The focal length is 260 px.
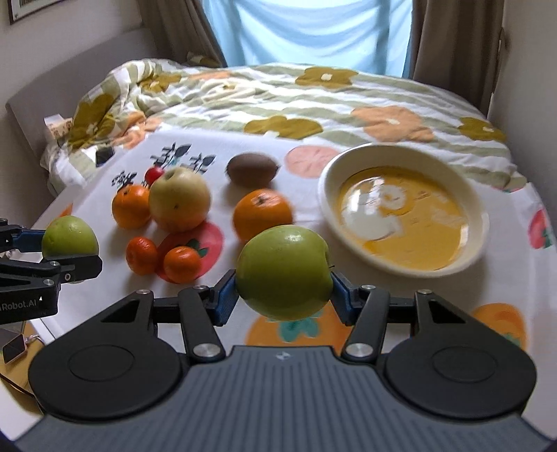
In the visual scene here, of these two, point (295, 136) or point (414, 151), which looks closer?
point (414, 151)

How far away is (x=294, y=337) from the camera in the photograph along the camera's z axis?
0.658 feet

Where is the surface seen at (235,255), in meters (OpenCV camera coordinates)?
(-0.048, 0.041, 0.263)

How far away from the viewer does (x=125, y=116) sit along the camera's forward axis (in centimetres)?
90.7

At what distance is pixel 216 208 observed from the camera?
0.311 m

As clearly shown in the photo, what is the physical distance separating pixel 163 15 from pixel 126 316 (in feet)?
6.477

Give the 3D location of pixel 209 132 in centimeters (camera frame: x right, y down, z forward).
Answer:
(-13.2, -15.1, 44.6)

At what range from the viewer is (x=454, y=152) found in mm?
670

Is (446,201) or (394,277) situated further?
(446,201)

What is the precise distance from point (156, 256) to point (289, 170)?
203 millimetres

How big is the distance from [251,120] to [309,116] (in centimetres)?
20.2

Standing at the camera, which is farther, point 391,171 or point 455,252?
point 391,171

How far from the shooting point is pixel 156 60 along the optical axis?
1271mm

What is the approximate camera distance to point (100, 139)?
0.863 meters

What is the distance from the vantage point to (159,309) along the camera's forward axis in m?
0.084

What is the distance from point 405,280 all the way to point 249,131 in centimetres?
71.5

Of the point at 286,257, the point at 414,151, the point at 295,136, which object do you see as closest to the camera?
the point at 286,257

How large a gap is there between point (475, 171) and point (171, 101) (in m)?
1.225

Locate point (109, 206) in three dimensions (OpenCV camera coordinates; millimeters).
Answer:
(-261, -13, 330)

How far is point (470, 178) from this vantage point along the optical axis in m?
0.576

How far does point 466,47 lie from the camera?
34.89 inches

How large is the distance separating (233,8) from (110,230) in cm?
167.2

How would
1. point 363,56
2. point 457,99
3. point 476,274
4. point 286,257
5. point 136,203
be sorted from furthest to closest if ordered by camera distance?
point 363,56, point 457,99, point 136,203, point 476,274, point 286,257
